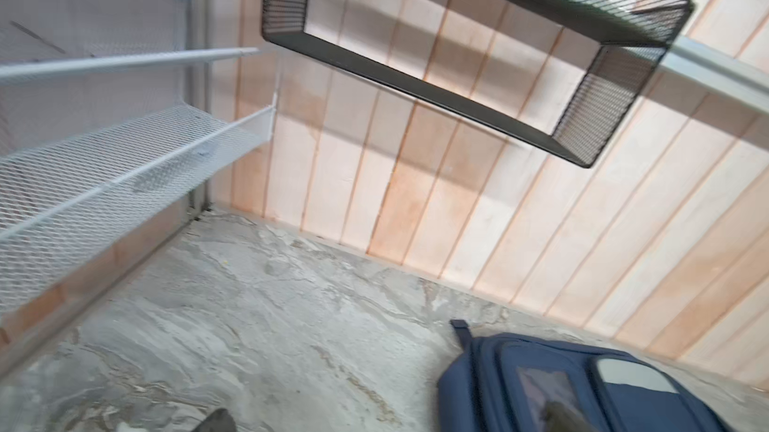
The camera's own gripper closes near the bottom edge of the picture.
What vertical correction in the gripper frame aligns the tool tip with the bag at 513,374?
18.2 cm down
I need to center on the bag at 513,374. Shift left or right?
right
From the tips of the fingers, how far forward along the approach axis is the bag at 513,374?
17.7 cm
